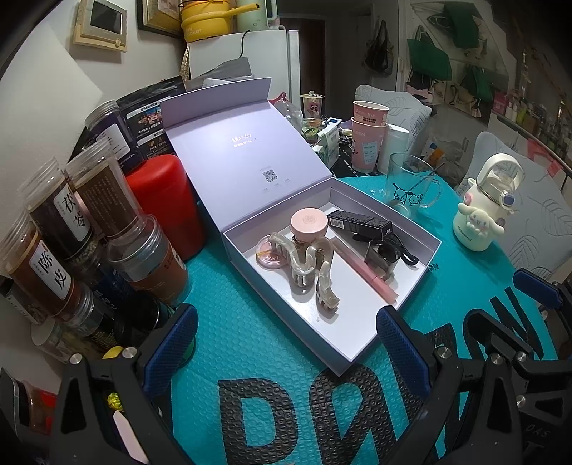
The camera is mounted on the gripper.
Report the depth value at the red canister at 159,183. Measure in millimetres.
240 millimetres.
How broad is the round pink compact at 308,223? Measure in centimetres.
5.3 centimetres.
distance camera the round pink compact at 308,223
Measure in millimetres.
289 millimetres.
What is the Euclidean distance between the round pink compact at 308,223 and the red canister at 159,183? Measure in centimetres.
20.3 centimetres.
